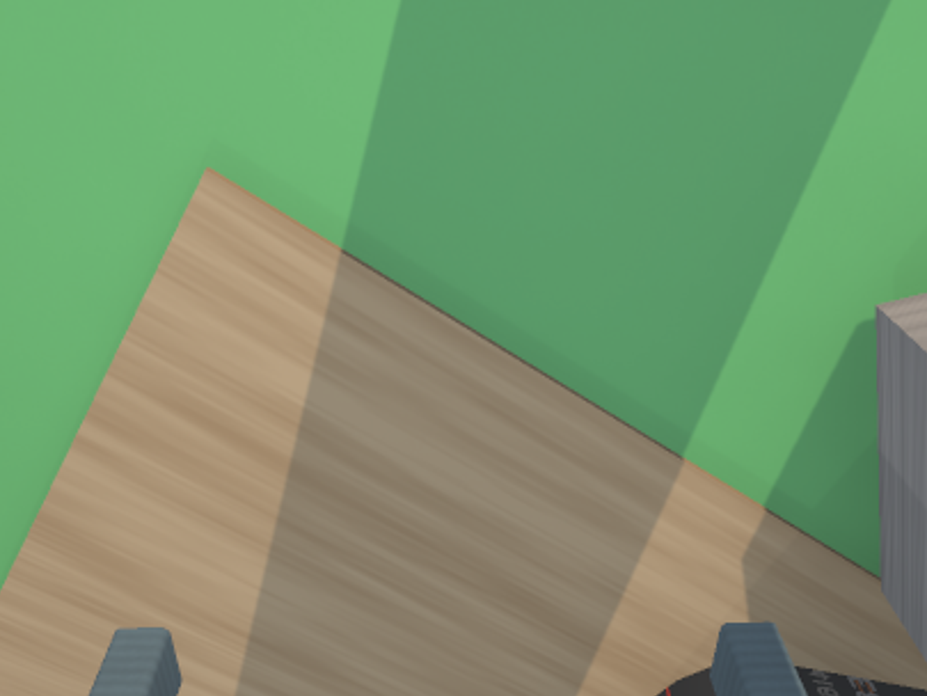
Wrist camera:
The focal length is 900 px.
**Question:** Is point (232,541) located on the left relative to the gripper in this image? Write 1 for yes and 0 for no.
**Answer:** 1

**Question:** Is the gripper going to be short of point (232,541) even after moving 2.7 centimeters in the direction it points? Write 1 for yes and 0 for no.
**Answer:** 1

